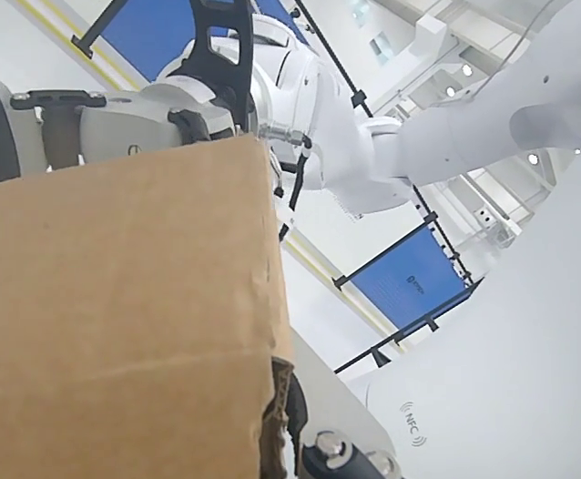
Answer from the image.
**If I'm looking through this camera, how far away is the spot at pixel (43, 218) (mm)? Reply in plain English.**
From the viewpoint of this photo, the spot at pixel (43, 218) is 96 millimetres away.

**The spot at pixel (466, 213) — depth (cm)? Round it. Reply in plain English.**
From the viewpoint of this photo, the spot at pixel (466, 213) is 494 centimetres away.

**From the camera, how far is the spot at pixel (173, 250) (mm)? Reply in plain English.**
From where the picture was taken, the spot at pixel (173, 250) is about 82 millimetres away.

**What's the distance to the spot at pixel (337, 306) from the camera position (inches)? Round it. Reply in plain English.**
Relative to the camera, the spot at pixel (337, 306) sits at a depth of 150 inches.

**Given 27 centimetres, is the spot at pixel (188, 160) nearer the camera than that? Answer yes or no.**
Yes

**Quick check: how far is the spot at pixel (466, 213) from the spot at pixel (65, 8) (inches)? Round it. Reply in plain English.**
The straight-line distance between the spot at pixel (466, 213) and the spot at pixel (65, 8) is 160 inches.

